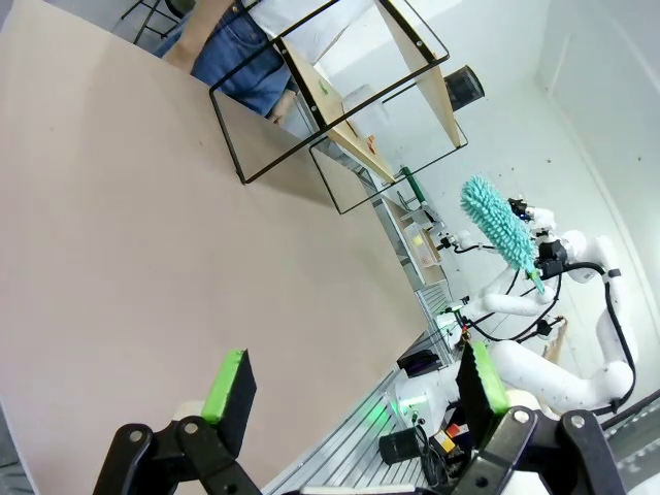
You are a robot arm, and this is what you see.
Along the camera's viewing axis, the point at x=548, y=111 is 326.5 cm out.
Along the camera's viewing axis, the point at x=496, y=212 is 83.4 cm out.
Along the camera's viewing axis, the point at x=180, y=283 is 35.4 cm out.
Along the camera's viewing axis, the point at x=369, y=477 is 71.6 cm out.
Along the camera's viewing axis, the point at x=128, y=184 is 34.3 cm out.
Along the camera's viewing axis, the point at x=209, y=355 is 34.1 cm out.
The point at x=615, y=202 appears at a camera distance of 291.8 cm.
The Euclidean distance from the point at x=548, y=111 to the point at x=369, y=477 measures 390.6 cm.
